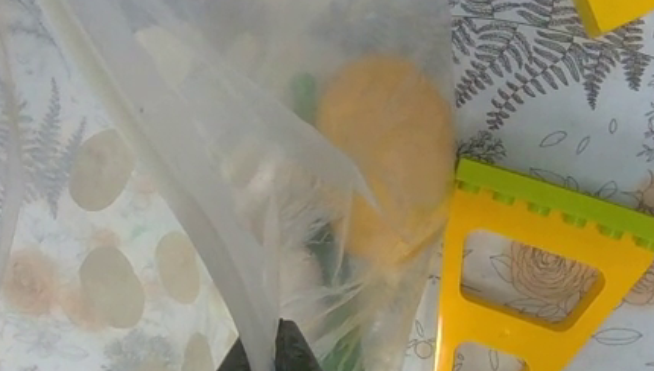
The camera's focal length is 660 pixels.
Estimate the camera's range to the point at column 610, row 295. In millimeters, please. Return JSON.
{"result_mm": 310}

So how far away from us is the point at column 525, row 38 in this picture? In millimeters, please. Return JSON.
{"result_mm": 320}

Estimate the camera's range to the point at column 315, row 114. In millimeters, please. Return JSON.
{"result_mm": 301}

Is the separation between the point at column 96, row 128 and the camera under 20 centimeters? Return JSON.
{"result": false}

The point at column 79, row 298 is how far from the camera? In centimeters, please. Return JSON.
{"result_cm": 36.8}

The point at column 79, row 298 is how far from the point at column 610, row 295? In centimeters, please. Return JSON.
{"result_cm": 28.1}

